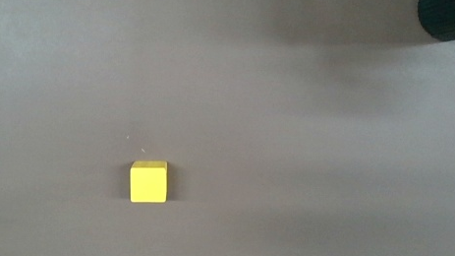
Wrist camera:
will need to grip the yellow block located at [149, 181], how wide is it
approximately 5.2 centimetres

